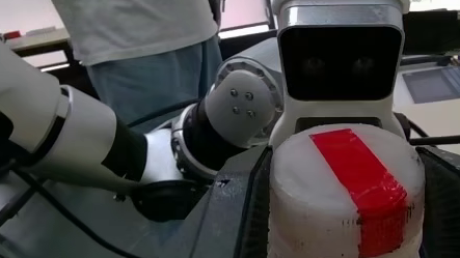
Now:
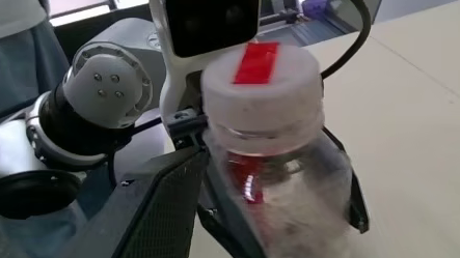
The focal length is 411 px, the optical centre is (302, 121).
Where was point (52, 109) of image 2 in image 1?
[194, 122]
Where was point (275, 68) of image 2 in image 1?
moved
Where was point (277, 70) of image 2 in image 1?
moved
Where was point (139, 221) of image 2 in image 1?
on the gripper
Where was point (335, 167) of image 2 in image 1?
moved
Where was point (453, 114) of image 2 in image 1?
out of view
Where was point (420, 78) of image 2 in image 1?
out of view
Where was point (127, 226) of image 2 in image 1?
on the gripper
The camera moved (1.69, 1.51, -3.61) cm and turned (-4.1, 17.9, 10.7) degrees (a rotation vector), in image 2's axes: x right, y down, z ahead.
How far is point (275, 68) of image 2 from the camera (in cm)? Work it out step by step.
In image 1: it moved, so can't triangulate
Depth: about 12.9 cm
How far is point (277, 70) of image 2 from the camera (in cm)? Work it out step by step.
In image 1: it moved, so can't triangulate
Depth: about 12.7 cm
